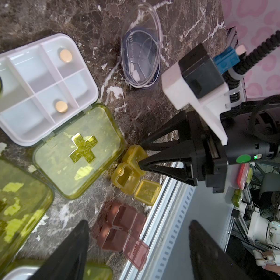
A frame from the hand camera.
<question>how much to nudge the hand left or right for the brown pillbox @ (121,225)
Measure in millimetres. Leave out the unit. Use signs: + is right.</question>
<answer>-24</answer>
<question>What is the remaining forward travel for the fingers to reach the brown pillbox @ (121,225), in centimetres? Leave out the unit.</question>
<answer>8.0</answer>
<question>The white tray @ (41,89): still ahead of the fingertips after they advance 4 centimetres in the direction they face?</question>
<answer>yes</answer>
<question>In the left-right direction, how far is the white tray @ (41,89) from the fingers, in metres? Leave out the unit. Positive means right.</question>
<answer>-0.085</answer>
